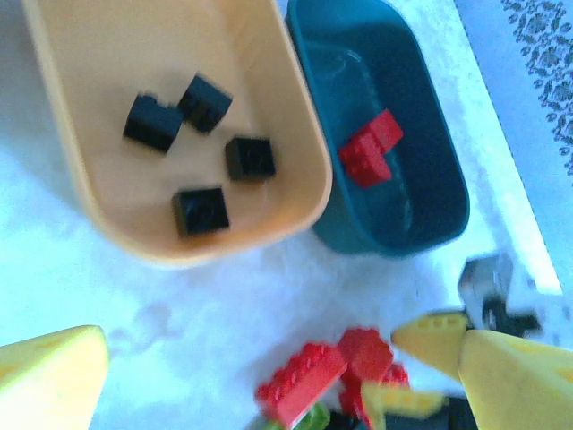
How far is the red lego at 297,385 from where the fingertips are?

Distance is 166 mm.

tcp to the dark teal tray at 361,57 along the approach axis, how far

The dark teal tray at 361,57 is 364 mm ahead.

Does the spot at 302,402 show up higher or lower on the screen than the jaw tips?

In the image, the spot at 302,402 appears lower than the jaw tips.

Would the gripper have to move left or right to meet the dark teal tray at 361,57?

I'd say right.

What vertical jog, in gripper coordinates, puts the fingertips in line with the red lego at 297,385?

Go 135 mm down.

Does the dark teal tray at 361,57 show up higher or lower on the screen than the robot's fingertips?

The dark teal tray at 361,57 is higher in the image.

